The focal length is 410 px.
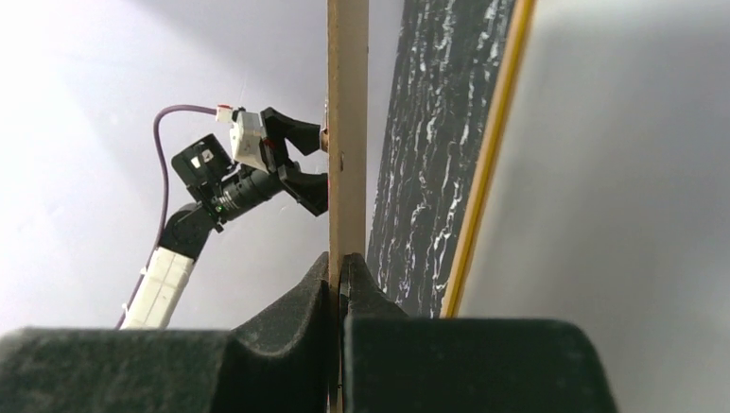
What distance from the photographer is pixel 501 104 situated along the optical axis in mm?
453

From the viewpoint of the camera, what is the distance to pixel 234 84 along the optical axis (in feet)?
2.873

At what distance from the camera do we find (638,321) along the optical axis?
281 millimetres

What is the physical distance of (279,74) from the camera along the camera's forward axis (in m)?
0.895

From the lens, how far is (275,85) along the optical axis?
2.941ft

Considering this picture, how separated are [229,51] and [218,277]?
496 mm

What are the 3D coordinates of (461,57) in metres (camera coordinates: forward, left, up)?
(0.594, -0.139, 0.215)

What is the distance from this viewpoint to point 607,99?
331 mm

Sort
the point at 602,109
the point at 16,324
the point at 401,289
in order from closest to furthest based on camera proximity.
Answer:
the point at 602,109, the point at 401,289, the point at 16,324

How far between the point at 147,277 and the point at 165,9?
57.3 centimetres

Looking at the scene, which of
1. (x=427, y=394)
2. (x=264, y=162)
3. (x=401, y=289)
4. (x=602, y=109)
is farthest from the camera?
(x=401, y=289)

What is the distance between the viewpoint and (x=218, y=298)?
3.058 ft

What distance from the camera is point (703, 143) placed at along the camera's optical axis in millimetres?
255

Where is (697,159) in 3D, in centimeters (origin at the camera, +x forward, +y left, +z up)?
(25.7, -20.8, 3.0)

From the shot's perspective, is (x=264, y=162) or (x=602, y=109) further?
(x=264, y=162)

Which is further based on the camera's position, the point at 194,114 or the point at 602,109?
the point at 194,114

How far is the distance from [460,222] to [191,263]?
377mm

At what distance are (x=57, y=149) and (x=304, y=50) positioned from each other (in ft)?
1.797

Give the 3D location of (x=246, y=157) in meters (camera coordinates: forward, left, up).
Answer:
(0.505, 0.147, 0.061)

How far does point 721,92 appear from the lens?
0.248m

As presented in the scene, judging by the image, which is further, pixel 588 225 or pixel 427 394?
pixel 588 225

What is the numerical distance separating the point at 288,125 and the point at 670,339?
49.3 cm

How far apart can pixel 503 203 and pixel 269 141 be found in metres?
0.309
